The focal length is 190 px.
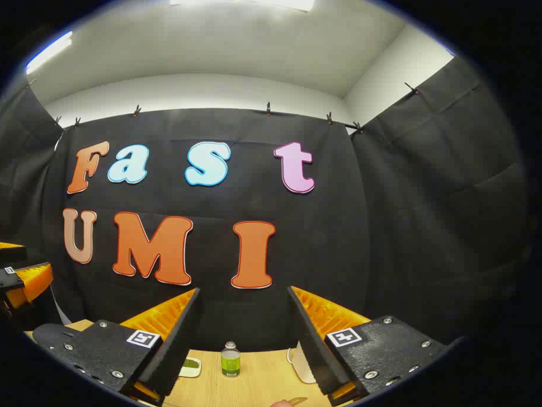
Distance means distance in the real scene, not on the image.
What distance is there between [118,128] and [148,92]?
3.619 ft

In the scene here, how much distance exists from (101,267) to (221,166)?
75.7 centimetres

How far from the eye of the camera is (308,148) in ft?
3.335

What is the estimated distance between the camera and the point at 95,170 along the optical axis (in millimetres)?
576

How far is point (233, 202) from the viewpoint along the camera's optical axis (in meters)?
0.767

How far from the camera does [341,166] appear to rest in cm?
100.9

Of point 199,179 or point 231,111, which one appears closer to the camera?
point 199,179

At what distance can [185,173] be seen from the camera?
0.747 meters

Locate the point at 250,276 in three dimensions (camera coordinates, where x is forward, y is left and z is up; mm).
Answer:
(675, 73, -321)

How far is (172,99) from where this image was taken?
142.8 cm

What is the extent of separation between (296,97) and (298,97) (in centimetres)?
4.1

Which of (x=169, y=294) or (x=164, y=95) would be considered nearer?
(x=169, y=294)

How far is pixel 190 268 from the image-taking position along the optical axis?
0.630m

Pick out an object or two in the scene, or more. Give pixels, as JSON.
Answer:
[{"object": "green-labelled bottle", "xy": [230, 360]}]

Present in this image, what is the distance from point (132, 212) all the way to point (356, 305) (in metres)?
1.105

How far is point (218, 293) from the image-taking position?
2.052 feet

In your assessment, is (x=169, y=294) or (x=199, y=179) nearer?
(x=169, y=294)

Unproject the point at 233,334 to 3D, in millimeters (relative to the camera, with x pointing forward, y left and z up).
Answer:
(578, 126, -603)
